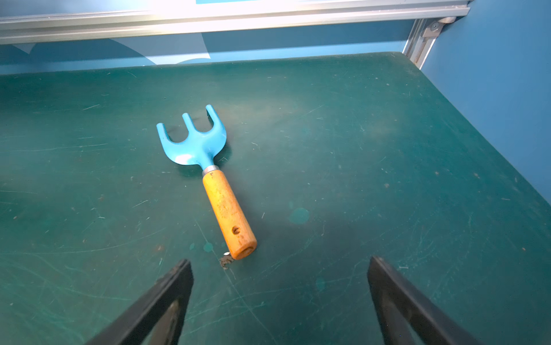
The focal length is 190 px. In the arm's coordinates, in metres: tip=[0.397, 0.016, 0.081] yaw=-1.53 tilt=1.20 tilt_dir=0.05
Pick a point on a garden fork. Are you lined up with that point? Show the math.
Garden fork: pixel (212, 180)
Where the gripper would land if lowered straight down: (278, 299)
Offset right in the image ~ -0.064 m
Offset up in the image ~ 0.088 m
Image right, in the arm's axes = (cos(yaw), sin(yaw)) = (cos(-1.53), sin(-1.53)) = (0.041, -0.999)
Image up, in the arm's axes = (-sin(yaw), cos(yaw)) = (0.999, 0.041)
Move = offset right * image right + offset up * image up = -0.064 * (0.041, -0.999) + 0.088 * (0.999, 0.041) = (0.085, 0.068) m
Goal = tip + move = (0.397, 0.016) + (0.085, 0.068) = (0.482, 0.084) m
Length of the move = sqrt(0.085**2 + 0.068**2) = 0.109 m
Lined up (within 0.02 m)? 0.109 >= 0.02, so no
